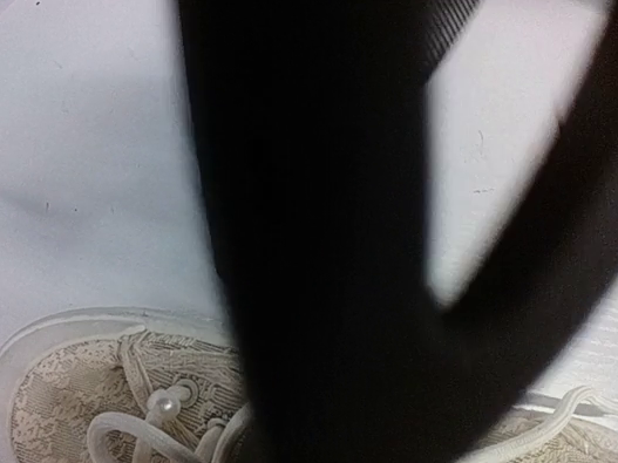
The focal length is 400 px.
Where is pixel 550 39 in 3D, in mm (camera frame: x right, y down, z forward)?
(177, -138, 231)

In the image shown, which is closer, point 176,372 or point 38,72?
point 176,372

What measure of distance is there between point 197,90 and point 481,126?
16.7cm

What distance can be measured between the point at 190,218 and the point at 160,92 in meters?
0.101

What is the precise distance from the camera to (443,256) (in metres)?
0.170

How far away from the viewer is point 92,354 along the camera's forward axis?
11.1cm

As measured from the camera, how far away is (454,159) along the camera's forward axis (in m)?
0.191

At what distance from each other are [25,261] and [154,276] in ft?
0.289

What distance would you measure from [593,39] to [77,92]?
393mm

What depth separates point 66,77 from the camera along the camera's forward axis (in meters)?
0.255

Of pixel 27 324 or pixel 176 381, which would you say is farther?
pixel 27 324

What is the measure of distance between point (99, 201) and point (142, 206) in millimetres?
30

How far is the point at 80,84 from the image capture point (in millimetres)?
248

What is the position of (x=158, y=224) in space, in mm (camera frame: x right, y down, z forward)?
(-74, -3, 187)

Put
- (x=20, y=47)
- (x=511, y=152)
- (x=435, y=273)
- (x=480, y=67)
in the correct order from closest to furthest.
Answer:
(x=435, y=273)
(x=511, y=152)
(x=480, y=67)
(x=20, y=47)

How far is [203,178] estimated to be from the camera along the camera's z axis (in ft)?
0.647

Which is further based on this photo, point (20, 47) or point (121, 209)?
point (20, 47)

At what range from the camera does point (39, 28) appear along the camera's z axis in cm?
30.7

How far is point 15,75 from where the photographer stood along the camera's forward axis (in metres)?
0.272

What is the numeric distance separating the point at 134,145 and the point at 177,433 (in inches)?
6.70

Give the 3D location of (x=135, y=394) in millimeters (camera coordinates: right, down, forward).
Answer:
(-51, 49, 104)

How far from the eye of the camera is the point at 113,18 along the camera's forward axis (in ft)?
0.944

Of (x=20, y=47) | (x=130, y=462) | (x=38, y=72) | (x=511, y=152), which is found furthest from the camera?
(x=20, y=47)
